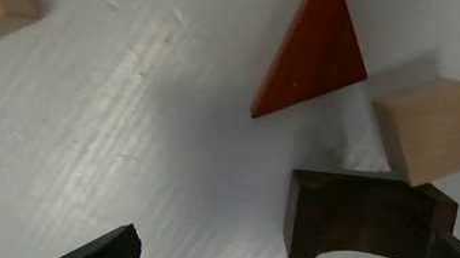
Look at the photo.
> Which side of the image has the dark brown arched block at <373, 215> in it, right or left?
right
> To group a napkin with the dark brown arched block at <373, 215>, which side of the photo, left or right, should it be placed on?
right
